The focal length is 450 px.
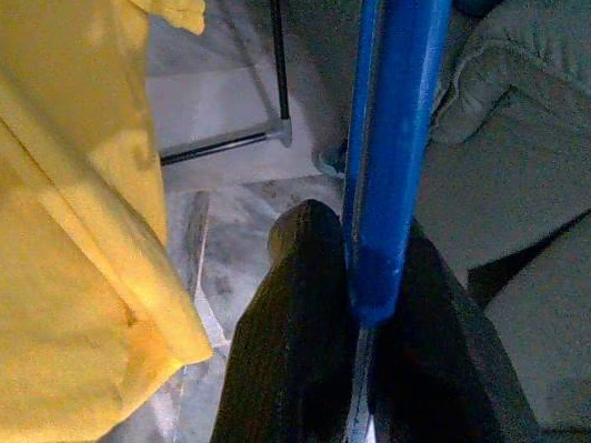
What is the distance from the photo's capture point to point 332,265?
0.070 meters

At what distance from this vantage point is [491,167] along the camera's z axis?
1.736ft

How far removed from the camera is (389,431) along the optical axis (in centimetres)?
6.8

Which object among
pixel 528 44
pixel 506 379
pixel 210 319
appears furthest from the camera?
pixel 210 319

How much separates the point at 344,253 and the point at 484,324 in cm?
2.3

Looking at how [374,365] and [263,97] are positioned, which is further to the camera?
[263,97]

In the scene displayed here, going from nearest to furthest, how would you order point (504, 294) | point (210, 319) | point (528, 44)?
point (528, 44) < point (504, 294) < point (210, 319)

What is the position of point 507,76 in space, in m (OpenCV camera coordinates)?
(0.204, -0.140, 0.422)

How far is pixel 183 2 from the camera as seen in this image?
13.71 inches

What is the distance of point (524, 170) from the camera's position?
0.484 m

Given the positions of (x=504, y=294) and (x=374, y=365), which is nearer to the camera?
(x=374, y=365)

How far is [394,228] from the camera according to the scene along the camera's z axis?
0.190 feet

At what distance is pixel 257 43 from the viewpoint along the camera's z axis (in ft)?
3.268

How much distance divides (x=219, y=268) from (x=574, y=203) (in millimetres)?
571

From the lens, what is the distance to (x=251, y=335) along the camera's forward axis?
0.062m

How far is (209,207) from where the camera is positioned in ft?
2.825

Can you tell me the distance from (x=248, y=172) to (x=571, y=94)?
0.610 metres

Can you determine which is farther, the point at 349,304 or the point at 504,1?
the point at 504,1

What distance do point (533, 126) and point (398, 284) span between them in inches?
17.79

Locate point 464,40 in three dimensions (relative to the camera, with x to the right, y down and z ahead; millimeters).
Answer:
(185, -197, 477)

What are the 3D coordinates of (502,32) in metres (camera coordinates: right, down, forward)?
(0.197, -0.179, 0.414)

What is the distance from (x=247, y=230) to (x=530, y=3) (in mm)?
585

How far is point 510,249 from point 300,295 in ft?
1.904
